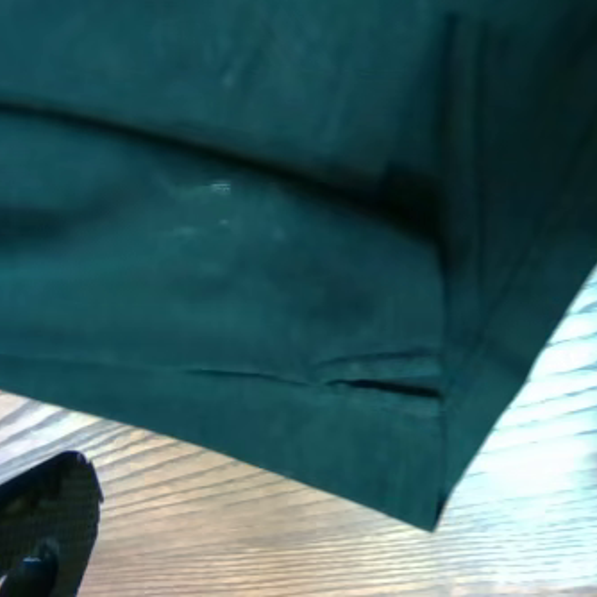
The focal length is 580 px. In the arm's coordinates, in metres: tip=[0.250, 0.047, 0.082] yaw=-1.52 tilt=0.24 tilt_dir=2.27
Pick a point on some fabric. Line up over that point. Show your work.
Fabric: at (220, 188)
Going straight down, the gripper lands at: (429, 225)
Offset right in the image ≈ -0.064 m
Offset up in the image ≈ 0.007 m
Image right, in the arm's axes = (cos(yaw), sin(yaw)) = (cos(-1.52), sin(-1.52)) = (0.051, -0.999)
Image up, in the arm's axes = (-sin(yaw), cos(yaw)) = (0.999, 0.051)
Move = offset right × image right + offset up × image up = -0.064 × (0.051, -0.999) + 0.007 × (0.999, 0.051) = (0.004, 0.064) m
Target = tip + move = (0.250, 0.047) + (0.004, 0.064) = (0.254, 0.111) m
Length of the move = √(0.004² + 0.064²) = 0.064 m
Lined up already (within 0.02 m)? 0.064 ≥ 0.02, so no
